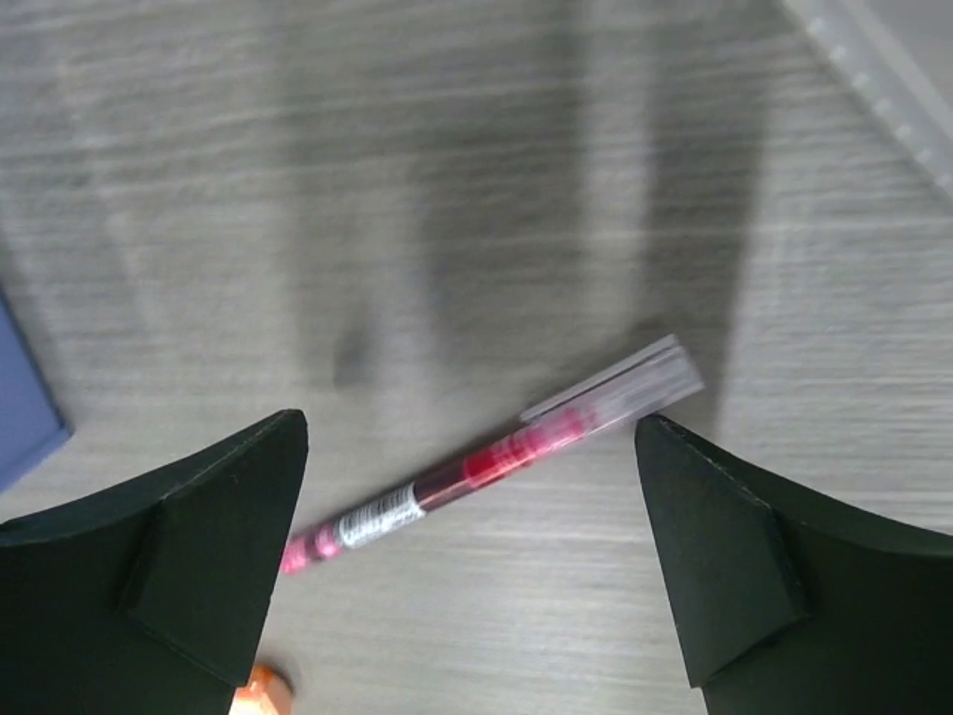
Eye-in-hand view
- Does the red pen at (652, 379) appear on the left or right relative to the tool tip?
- The answer is right.
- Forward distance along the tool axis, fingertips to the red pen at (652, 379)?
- About 0.7 centimetres, forward only.
